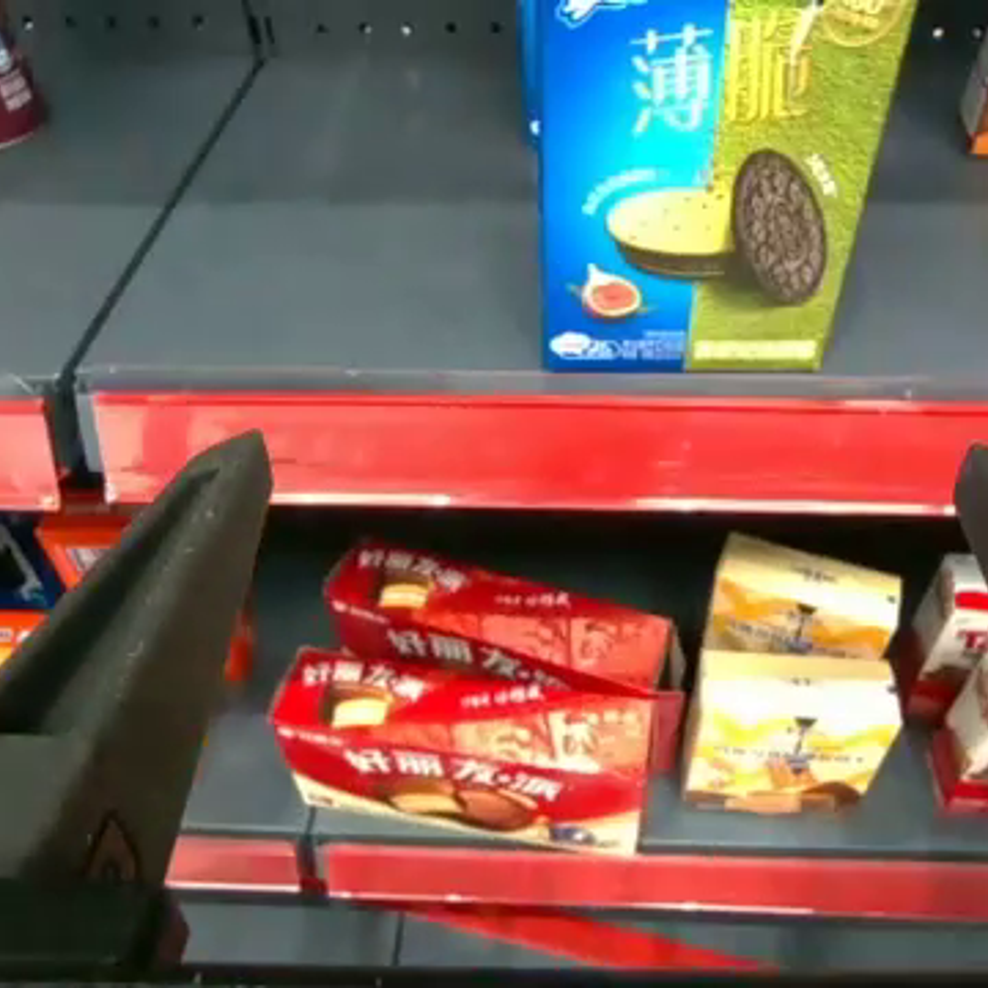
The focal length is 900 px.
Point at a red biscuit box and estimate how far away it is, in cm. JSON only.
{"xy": [484, 756], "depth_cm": 53.9}
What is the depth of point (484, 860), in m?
0.60
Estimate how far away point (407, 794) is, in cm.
57.9
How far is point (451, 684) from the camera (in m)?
0.56
